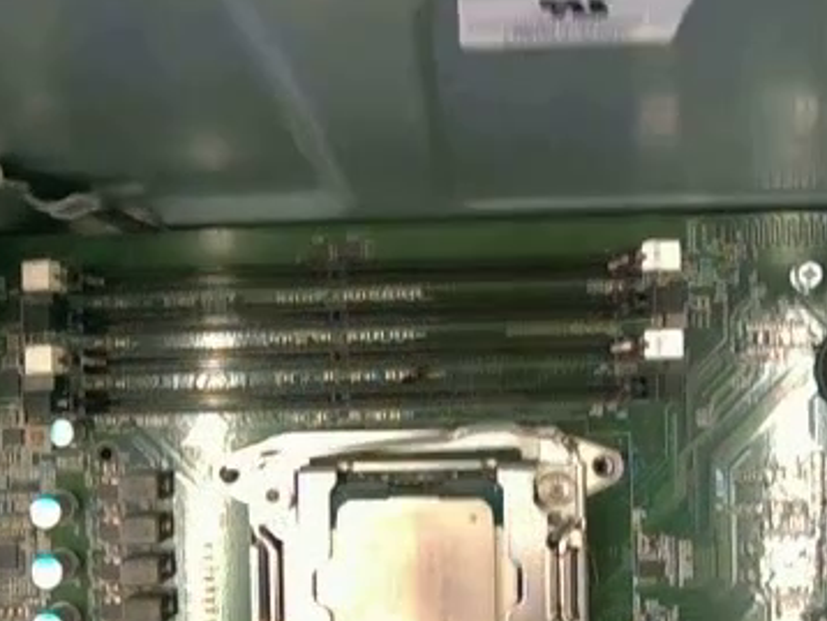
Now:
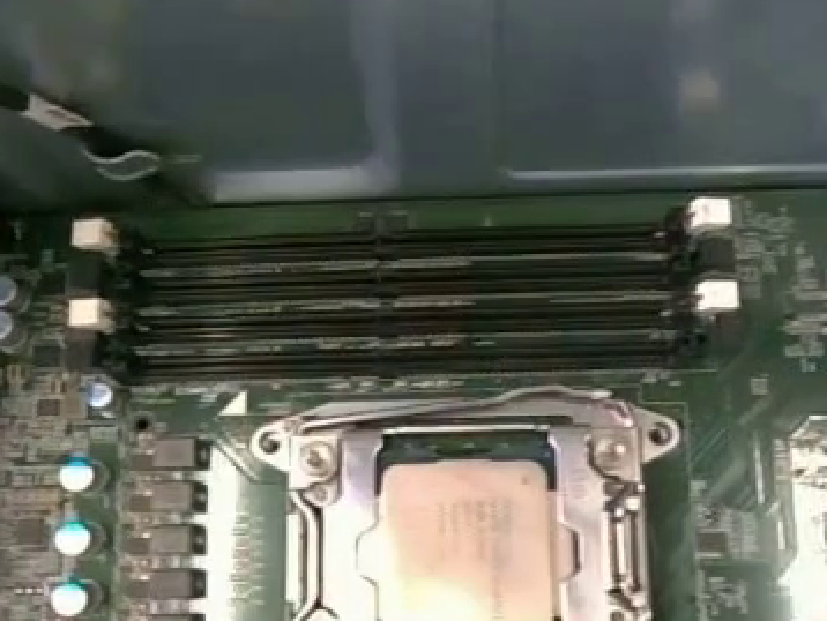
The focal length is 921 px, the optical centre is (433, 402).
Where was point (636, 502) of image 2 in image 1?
[578, 536]
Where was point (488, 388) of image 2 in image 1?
[440, 420]
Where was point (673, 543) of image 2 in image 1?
[613, 570]
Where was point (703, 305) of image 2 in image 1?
[650, 353]
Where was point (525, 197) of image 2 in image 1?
[479, 222]
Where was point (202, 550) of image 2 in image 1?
[170, 577]
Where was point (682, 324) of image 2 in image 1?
[630, 361]
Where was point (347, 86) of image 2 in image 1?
[287, 153]
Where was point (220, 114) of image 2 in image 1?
[161, 169]
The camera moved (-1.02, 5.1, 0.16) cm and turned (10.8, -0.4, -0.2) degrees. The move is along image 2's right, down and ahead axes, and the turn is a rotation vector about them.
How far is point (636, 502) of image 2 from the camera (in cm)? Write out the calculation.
Match in image 1: (578, 536)
Lens distortion: small
With the camera's turn undone = (578, 536) rotated by (-10.8, 0.4, 0.2) degrees = (591, 721)
Shift in y = 721 - 502 = 219 px
Pixels from centre = 721 - 402 = 319 px
Depth = (focal length * move down - pixels from centre * move ahead) / shift = (921 * 5.1 - 319 * 0.16) / 219 = (4697.1 - 51.04) / 219 = 4646.06 / 219 = 21.2 cm
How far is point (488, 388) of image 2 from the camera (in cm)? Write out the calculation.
Match in image 1: (440, 420)
Lens distortion: small
With the camera's turn undone = (440, 420) rotated by (-10.8, 0.4, 0.2) degrees = (446, 596)
Shift in y = 596 - 388 = 208 px
Pixels from centre = 596 - 402 = 194 px
Depth = (focal length * move down - pixels from centre * move ahead) / shift = (921 * 5.1 - 194 * 0.16) / 208 = (4697.1 - 31.04) / 208 = 4666.06 / 208 = 22.4 cm
